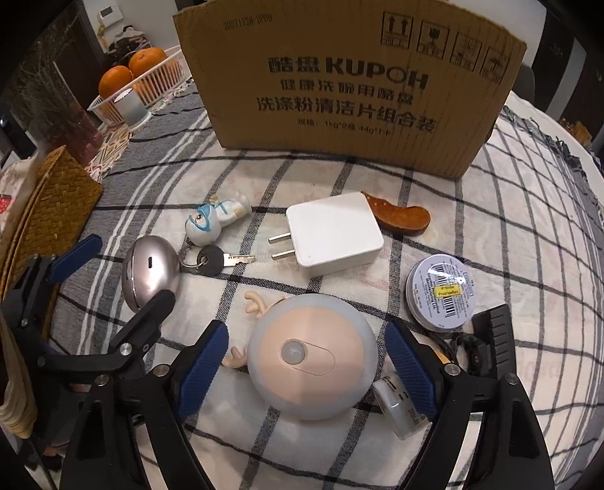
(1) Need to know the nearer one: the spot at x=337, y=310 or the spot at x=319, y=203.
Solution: the spot at x=337, y=310
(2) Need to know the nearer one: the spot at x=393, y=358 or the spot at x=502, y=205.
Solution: the spot at x=393, y=358
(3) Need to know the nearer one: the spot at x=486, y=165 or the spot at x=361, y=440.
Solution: the spot at x=361, y=440
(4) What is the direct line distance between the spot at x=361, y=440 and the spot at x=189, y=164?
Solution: approx. 0.276 m
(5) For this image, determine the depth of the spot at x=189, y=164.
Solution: approx. 0.204 m
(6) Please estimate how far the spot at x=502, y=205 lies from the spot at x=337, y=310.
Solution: approx. 0.197 m
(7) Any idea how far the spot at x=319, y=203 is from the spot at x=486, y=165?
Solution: approx. 0.203 m
